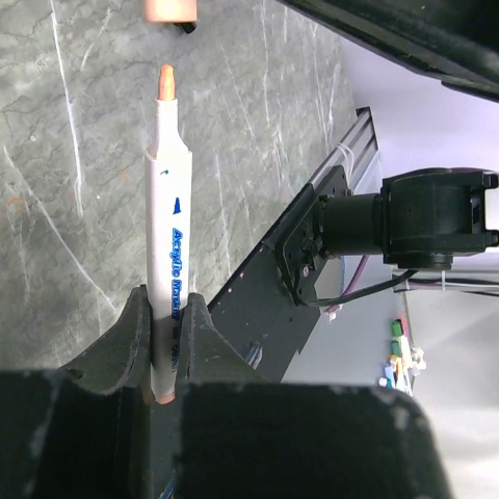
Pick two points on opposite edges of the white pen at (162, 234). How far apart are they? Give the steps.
Real span ≈ 1.2 cm
Endpoints: (147, 234), (189, 234)
Apparent span = 189 - 147 = 42 px
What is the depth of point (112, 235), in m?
0.225
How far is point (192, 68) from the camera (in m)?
0.285
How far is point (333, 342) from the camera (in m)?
0.475
